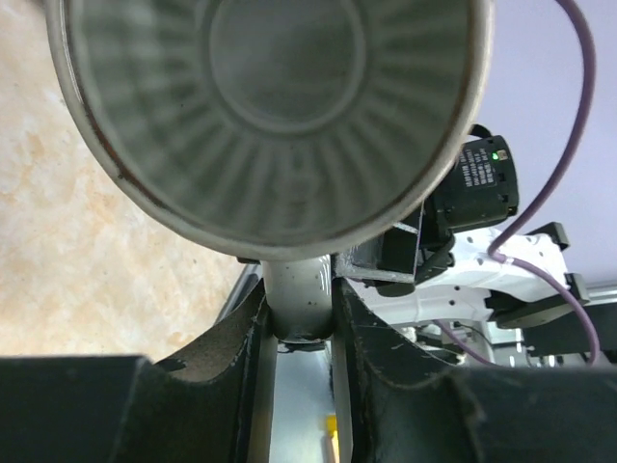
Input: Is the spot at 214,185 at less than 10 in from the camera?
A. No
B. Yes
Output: B
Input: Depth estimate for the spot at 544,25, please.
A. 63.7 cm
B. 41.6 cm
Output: A
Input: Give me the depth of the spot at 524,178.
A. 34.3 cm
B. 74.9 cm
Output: B
